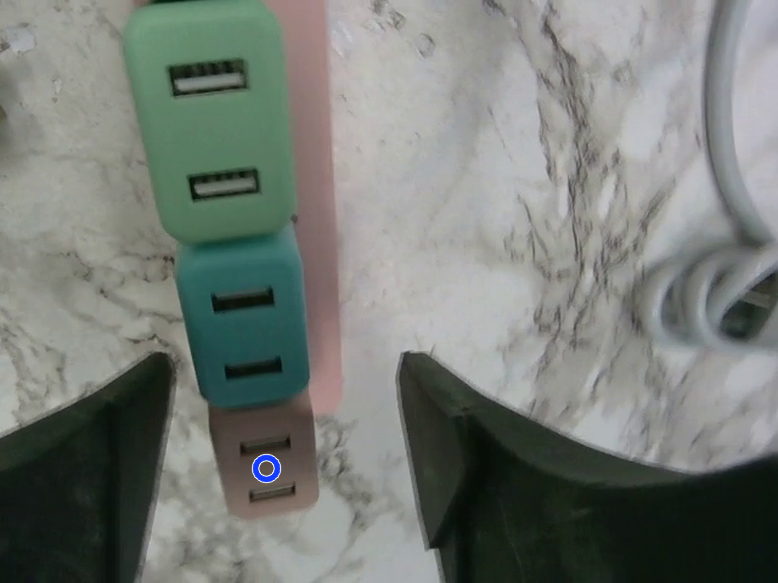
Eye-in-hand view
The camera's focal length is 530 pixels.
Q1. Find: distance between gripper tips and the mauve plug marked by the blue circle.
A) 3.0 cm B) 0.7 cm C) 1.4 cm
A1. A

